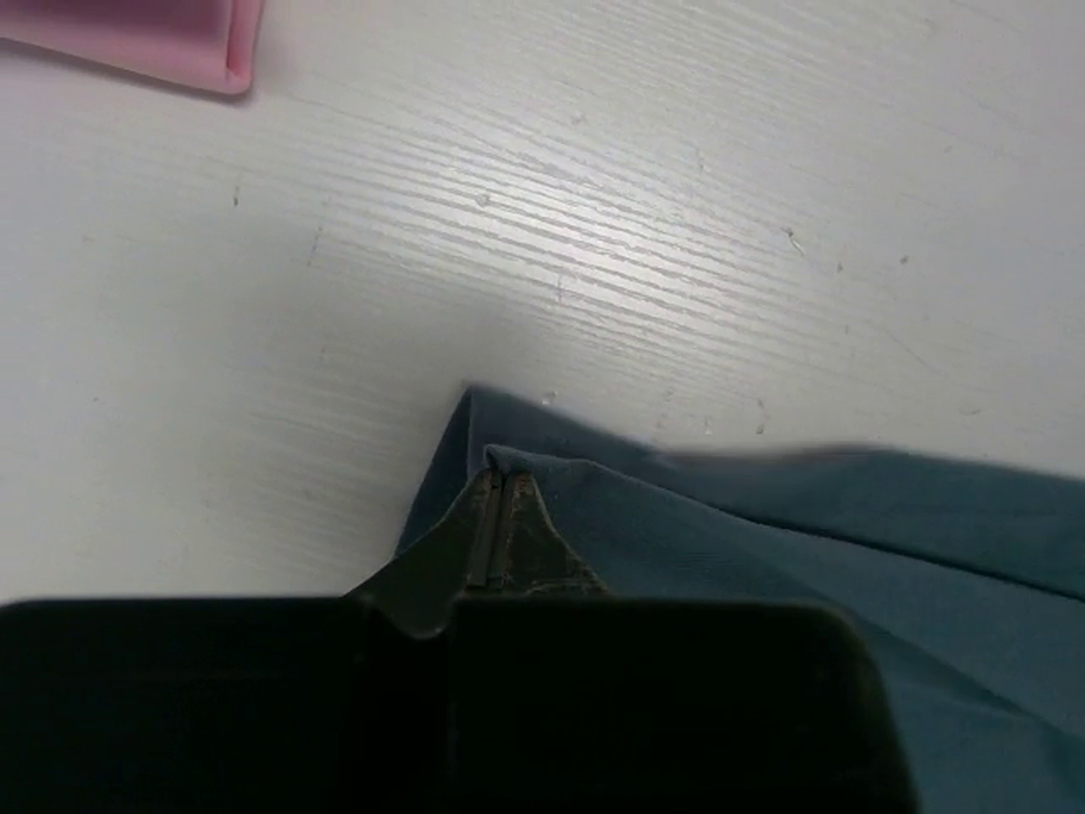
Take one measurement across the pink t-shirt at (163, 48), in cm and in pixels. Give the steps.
True span ~ 5.1 cm
Endpoints: (43, 48), (255, 48)
Span in the image = 255 - 43 = 212 px
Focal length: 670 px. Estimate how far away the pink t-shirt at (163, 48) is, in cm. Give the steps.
Depth = focal length * true span / span in the image = 670 * 5.1 / 212 = 16.1 cm
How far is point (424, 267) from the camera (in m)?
0.193
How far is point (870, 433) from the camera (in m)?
0.210
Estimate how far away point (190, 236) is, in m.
0.188
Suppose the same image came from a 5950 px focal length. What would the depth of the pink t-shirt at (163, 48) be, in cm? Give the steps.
Depth = focal length * true span / span in the image = 5950 * 5.1 / 212 = 143.1 cm
